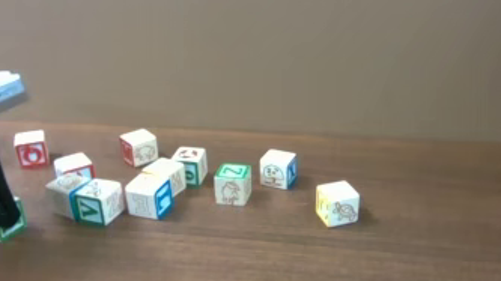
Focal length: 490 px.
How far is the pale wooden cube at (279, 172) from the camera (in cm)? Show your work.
True size: about 3.9 cm
Edge pixels: (279, 151), (279, 188)
Size in pixels = 188 - 151 = 37 px
Distance from the camera = focal length * true size / size in pixels = 490 * 3.9 / 37 = 51.6 cm
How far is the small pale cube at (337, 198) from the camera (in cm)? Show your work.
True size: about 3.9 cm
Edge pixels: (337, 182), (337, 224)
Size in pixels = 224 - 182 = 42 px
Distance from the camera = focal length * true size / size in pixels = 490 * 3.9 / 42 = 45.5 cm
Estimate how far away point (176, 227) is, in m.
0.444
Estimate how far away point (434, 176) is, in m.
0.542
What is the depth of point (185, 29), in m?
0.591
